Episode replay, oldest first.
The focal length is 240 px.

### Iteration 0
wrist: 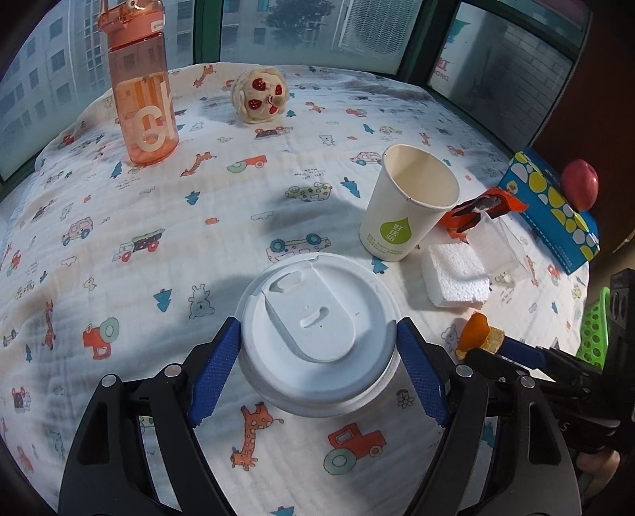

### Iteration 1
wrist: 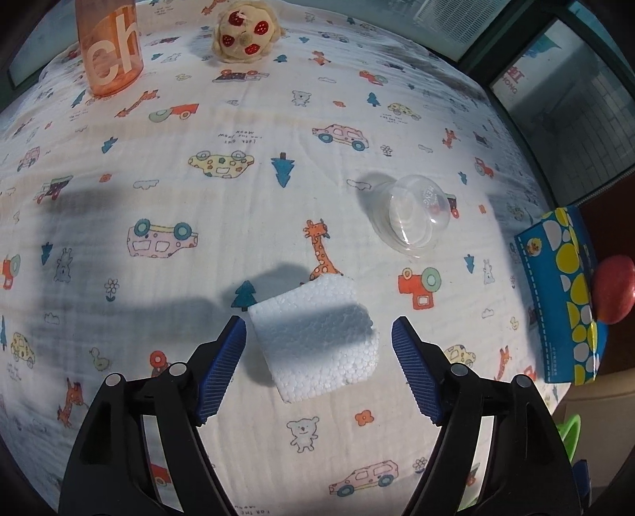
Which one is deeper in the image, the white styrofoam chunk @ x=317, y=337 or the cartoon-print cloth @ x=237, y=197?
cartoon-print cloth
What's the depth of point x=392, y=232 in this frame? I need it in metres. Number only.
0.188
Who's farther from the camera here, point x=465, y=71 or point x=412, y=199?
point x=465, y=71
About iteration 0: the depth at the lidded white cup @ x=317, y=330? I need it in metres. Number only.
0.112
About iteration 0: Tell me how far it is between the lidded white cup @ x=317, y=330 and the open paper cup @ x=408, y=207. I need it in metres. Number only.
0.094
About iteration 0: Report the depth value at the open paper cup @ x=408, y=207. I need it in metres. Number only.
0.146
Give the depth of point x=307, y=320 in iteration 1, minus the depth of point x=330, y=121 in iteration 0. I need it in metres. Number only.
-0.223
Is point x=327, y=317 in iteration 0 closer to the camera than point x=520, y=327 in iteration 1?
Yes
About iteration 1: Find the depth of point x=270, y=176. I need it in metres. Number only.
0.172
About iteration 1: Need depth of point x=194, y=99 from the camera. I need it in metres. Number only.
0.177
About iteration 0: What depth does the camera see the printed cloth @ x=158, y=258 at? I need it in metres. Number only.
0.176
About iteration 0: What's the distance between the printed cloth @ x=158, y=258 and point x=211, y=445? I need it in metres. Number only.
0.152
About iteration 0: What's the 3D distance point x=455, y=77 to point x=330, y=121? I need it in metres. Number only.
0.787
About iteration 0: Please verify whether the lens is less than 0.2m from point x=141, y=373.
Yes
